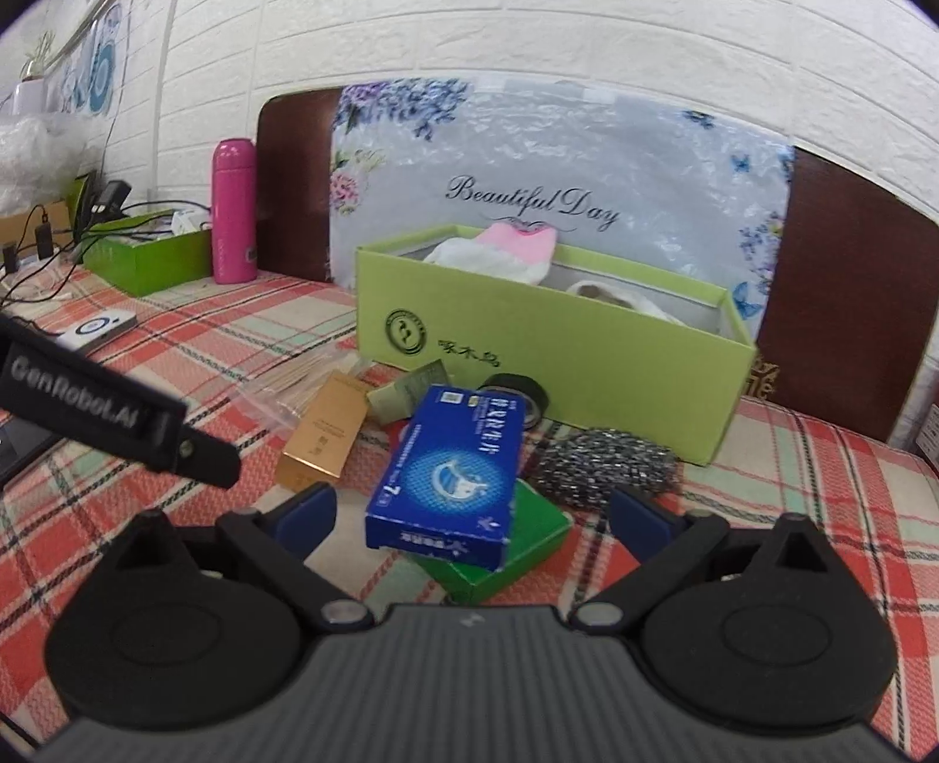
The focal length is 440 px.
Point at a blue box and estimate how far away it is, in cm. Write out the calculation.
Pixel: (452, 464)
Endpoints: (390, 460), (515, 485)
Size in pixels = sqrt((515 - 390)**2 + (485 - 460)**2) = 127 px
True size ~ 5.5 cm
Depth = focal length * true size / size in pixels = 440 * 5.5 / 127 = 19.1 cm
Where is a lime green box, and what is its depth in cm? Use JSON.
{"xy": [546, 347], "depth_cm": 27.3}
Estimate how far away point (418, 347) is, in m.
0.32
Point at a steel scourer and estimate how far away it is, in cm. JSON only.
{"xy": [605, 464], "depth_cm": 21.2}
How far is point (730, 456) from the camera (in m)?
0.27
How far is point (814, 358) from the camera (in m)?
0.33
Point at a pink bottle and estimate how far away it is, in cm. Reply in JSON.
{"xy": [235, 209], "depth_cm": 48.1}
